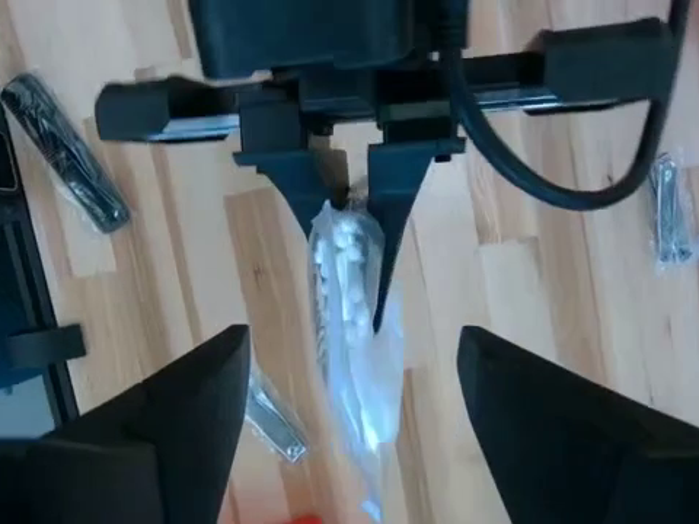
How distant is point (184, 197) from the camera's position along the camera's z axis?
33.5cm

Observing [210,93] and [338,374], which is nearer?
[338,374]

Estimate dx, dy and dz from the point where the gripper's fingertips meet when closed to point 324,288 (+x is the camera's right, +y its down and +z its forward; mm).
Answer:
(-10, -10, 42)

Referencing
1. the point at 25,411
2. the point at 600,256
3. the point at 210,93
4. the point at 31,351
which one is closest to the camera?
the point at 210,93

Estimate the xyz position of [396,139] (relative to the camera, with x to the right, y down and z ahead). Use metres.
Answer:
(0.014, -0.038, 0.150)

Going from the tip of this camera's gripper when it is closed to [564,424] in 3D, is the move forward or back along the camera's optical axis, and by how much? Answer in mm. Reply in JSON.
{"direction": "back", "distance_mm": 39}

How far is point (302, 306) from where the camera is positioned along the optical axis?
34.9 centimetres

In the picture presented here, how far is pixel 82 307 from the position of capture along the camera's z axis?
0.335 metres

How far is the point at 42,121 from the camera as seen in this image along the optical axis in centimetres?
31.9

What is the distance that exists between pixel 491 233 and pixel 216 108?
0.789 feet

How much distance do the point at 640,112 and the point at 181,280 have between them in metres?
0.354

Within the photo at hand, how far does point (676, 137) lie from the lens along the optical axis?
1.182ft

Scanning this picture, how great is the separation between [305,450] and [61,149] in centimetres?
28.4

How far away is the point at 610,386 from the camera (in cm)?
37.3

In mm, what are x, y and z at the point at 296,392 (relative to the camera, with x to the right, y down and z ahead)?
(-41, 98, 354)

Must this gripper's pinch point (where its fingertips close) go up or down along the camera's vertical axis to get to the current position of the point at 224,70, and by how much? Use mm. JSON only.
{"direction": "up", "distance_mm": 62}

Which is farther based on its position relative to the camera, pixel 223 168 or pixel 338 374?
pixel 223 168

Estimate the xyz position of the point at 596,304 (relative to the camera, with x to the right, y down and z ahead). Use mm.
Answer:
(182, 32, 366)

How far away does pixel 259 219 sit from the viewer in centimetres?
34.1

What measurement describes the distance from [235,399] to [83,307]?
0.302m

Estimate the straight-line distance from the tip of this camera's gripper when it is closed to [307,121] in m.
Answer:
0.084

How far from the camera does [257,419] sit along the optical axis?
13.69 inches

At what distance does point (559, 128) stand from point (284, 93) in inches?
10.44

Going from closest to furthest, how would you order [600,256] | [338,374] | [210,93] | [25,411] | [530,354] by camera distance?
[530,354] < [338,374] < [210,93] < [600,256] < [25,411]

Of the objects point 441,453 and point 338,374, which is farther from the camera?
point 441,453

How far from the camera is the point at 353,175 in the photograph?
34.5cm

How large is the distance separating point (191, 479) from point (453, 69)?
12.9 centimetres
